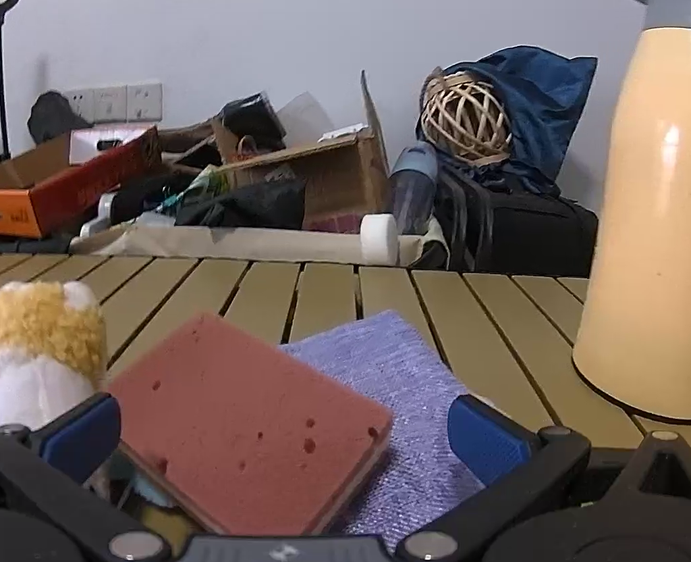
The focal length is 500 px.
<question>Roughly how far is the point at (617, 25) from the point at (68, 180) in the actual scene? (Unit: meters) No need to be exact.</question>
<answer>1.27 meters or so.</answer>
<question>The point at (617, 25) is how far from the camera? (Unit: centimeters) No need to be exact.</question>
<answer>The depth is 102 centimeters.</answer>
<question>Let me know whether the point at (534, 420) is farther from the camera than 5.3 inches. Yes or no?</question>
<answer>Yes.</answer>
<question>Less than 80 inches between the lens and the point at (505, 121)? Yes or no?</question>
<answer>Yes.</answer>
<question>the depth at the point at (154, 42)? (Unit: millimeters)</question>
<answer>Approximately 1015 millimeters.</answer>
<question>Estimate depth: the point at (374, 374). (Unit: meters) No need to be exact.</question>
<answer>About 0.24 meters from the camera.</answer>
